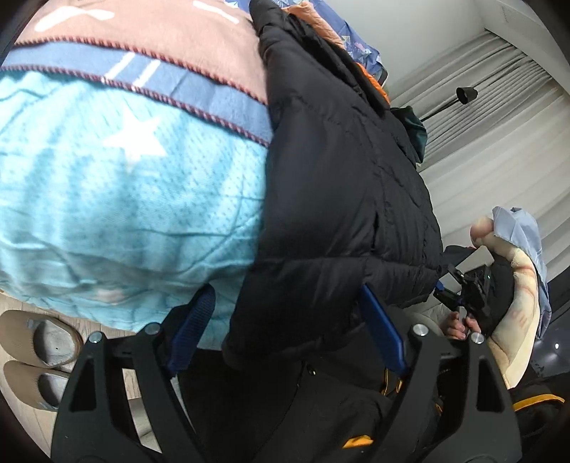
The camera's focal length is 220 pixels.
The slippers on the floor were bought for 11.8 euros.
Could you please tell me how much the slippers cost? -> 11.8 euros
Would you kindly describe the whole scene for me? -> A black cloth item lies along the edge of a bed whose cover has light blue and peach sections, with more fabric heaped towards the far end. Two dark gripper fingers reach in from the bottom of the view, and a pair of slippers rests on the floor at the lower left. On the right, a person's arm extends from a light blue sleeve, with the hand on a black device, and pale curtains hang behind.
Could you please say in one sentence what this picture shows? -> A wide-angle view from a gripper shows a long black piece of fabric draped over a bed with a light blue, star-patterned cover, while a person holding a black device is at the right.
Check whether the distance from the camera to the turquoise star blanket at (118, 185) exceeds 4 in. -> no
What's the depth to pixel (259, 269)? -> about 3.6 in
